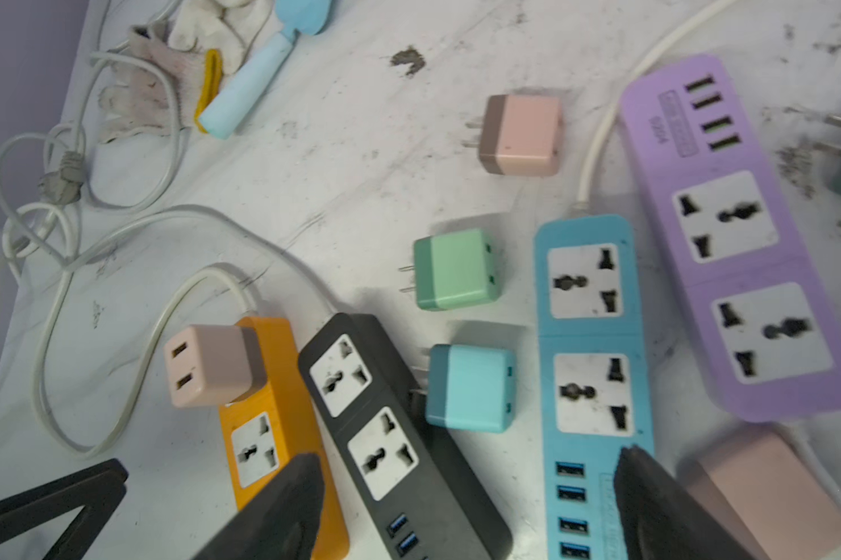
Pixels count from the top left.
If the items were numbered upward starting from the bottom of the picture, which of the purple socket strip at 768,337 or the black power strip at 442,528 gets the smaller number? The black power strip.
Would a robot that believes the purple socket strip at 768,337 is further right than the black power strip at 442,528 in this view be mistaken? No.
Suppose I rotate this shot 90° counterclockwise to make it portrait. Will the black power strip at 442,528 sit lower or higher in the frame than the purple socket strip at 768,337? Lower.
